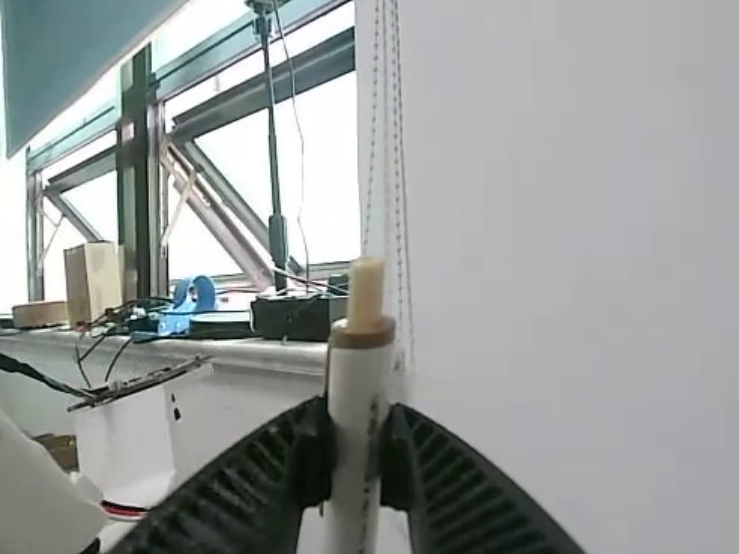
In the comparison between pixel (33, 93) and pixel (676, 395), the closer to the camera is pixel (676, 395).
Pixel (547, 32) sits 21.4 in from the camera.
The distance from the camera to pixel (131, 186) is 64.1 in.
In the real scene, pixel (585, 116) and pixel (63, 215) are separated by 77.1 in, point to point.
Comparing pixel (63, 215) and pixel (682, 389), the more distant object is pixel (63, 215).
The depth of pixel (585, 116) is 20.4 in.
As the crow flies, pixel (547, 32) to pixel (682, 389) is 11.7 in.
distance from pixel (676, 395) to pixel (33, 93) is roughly 76.5 in
